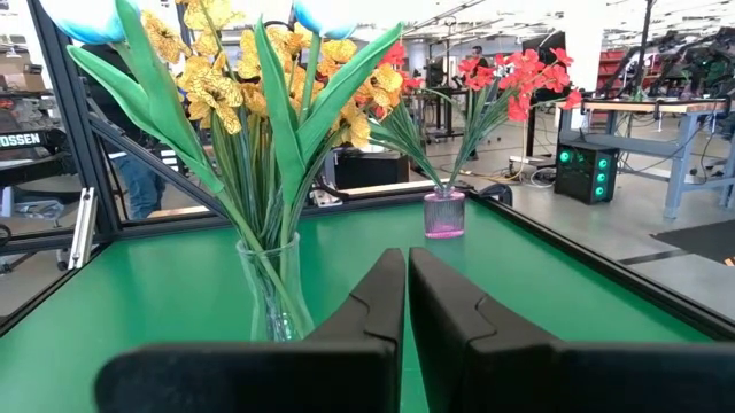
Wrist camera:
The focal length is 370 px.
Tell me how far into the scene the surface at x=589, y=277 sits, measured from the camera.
Somewhere near 469 millimeters.
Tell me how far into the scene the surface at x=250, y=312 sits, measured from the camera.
Somewhere near 436 millimeters.
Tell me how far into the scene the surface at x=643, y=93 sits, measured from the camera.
Somewhere near 3135 millimeters.
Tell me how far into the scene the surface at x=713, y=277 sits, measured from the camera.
Somewhere near 1952 millimeters.
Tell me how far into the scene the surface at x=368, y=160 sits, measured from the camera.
Somewhere near 2697 millimeters.
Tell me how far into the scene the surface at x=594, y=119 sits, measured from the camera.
Somewhere near 3440 millimeters.
